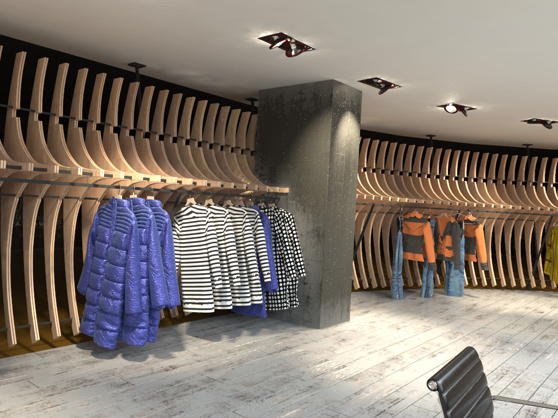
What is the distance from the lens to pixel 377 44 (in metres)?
4.15

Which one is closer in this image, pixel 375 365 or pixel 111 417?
pixel 111 417

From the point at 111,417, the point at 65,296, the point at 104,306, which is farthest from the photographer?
the point at 65,296

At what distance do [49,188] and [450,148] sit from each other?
943cm

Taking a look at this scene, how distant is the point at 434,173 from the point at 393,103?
109 inches

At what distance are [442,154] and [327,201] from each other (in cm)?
847

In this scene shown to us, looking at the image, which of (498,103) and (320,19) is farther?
(498,103)

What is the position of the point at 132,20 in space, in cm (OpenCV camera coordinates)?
(-119, -146, 390)

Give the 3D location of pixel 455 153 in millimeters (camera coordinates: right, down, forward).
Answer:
(3217, -855, 8789)

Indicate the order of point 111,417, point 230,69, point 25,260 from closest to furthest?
1. point 111,417
2. point 25,260
3. point 230,69

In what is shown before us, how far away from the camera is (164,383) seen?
354 centimetres

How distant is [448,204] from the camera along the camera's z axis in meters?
7.79

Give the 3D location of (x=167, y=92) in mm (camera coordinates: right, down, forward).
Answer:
(-1194, -1152, 5153)

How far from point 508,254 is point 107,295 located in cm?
761

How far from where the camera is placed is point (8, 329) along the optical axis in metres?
3.96

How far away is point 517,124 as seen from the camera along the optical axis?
7.38m

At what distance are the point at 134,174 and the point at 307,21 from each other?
1.92m

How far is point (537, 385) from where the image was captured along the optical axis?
394 centimetres

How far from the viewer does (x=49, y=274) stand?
4316 mm

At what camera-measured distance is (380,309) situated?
658 cm

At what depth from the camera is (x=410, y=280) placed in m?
8.23

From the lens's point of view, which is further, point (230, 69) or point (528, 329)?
point (528, 329)

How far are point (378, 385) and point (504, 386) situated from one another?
3.43ft
